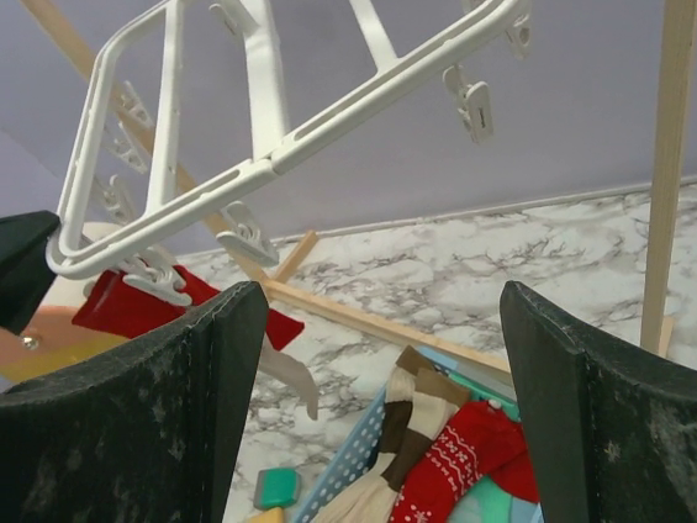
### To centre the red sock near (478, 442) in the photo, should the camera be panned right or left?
right

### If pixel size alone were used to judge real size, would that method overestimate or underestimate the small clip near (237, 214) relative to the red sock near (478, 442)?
overestimate

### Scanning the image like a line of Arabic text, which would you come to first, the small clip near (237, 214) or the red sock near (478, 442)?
the red sock

